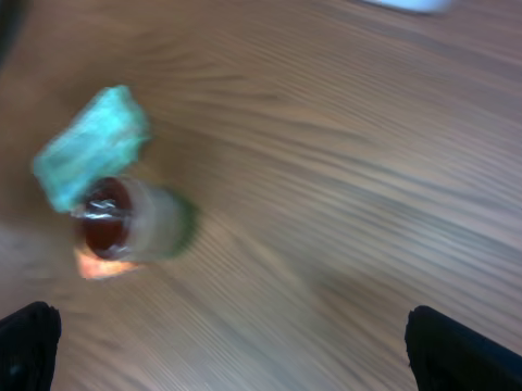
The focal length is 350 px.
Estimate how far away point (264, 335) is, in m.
0.288
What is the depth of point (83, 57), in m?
0.413
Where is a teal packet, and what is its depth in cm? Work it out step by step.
Location: (91, 152)
Endpoints: (47, 195), (137, 106)
Apparent span = √((137 - 47)² + (195 - 106)²) = 127 px
True span ≈ 13.0 cm
Distance from the camera = focal length · true span / apparent span = 350 · 13.0 / 127 = 35.8 cm
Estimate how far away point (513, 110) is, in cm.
24.5
